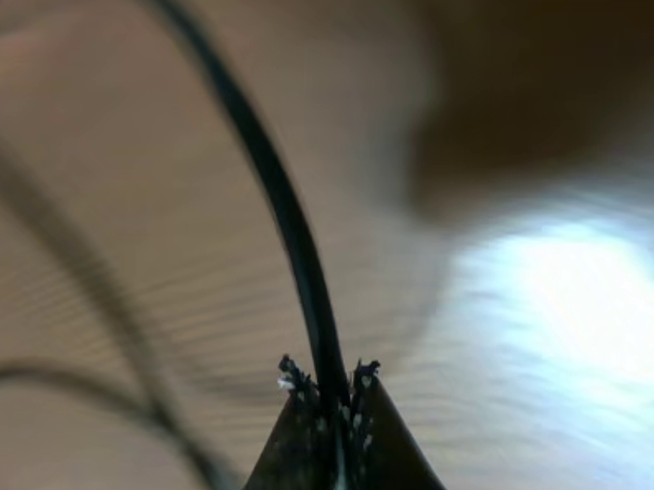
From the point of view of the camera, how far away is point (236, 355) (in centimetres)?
16.9

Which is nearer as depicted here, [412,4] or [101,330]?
[412,4]

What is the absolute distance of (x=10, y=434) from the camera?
0.289 m

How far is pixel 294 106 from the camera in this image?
116mm

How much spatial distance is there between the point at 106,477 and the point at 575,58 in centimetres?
26.9

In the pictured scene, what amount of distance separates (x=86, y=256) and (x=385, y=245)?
0.355 ft

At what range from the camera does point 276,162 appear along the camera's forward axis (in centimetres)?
12.6

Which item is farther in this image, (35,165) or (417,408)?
(35,165)

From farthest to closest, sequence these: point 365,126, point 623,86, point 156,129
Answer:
point 156,129 > point 365,126 > point 623,86

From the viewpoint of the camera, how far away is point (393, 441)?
0.068 m

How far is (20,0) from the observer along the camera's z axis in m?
0.136

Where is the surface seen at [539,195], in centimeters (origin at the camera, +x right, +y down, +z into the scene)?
(4.1, -1.0, 10.3)

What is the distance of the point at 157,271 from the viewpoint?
16.5 centimetres

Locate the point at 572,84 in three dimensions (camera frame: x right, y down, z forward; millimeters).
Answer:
(42, -28, 91)

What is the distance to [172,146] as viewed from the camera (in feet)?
0.450

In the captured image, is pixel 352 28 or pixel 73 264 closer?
pixel 352 28

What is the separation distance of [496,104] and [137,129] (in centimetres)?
9.1

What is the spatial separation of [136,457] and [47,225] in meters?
0.116

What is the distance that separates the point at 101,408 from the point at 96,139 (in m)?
0.130

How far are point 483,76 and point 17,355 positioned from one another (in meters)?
0.232

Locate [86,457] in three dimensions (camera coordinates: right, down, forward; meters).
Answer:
(-0.116, 0.103, 0.260)

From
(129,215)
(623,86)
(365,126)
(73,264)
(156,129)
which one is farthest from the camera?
(73,264)

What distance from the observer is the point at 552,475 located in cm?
13.7
